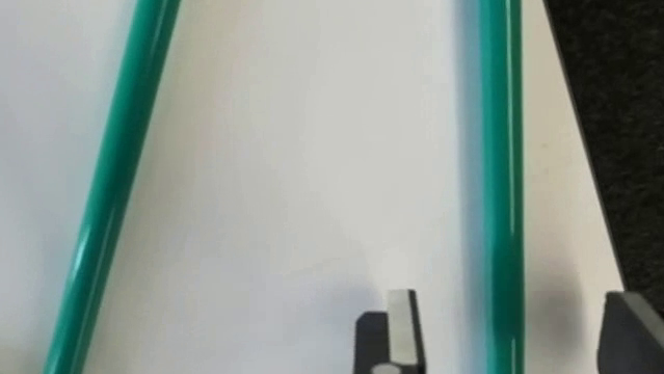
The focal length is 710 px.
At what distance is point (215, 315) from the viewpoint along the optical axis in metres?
0.18

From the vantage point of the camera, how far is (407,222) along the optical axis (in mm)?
170

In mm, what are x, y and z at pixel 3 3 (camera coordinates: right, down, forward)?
(-73, -40, 167)

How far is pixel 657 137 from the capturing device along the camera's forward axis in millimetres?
903

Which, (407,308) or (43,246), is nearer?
(407,308)

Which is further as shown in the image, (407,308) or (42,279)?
(42,279)

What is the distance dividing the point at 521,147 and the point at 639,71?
0.82m

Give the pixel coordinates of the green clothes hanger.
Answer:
(503, 186)

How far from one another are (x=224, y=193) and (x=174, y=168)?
13 mm

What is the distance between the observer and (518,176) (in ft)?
0.53

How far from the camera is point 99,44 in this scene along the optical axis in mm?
167

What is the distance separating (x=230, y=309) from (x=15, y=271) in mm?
53

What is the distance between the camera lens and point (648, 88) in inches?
35.16

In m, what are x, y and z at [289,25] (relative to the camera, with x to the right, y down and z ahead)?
(-0.009, -0.036, 0.164)

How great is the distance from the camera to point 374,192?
0.17 m

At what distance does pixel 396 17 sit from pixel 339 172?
0.04 m

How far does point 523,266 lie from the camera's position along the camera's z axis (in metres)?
0.17
